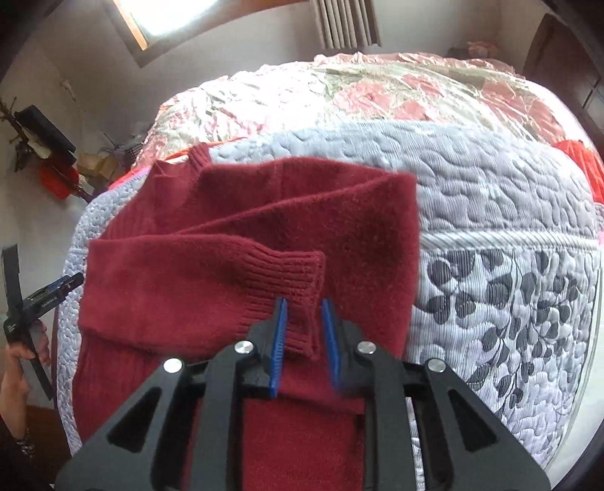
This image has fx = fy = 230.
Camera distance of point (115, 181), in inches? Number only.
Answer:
65.1
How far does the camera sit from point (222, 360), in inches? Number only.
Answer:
2.8
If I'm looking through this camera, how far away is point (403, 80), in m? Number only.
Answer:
0.596
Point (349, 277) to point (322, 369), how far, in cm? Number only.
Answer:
7.1
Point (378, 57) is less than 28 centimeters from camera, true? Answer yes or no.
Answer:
no
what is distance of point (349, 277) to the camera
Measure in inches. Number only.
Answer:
6.1
